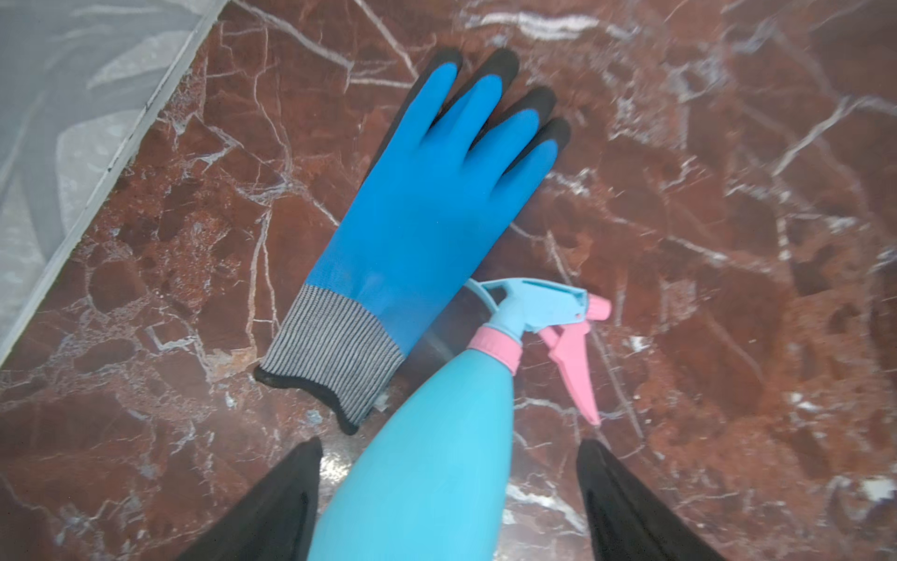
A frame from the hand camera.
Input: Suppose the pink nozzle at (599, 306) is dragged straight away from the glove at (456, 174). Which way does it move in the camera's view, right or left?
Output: Right.
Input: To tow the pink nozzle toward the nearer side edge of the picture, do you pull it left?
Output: No.
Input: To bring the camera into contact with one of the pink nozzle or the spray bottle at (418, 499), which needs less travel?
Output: The spray bottle.
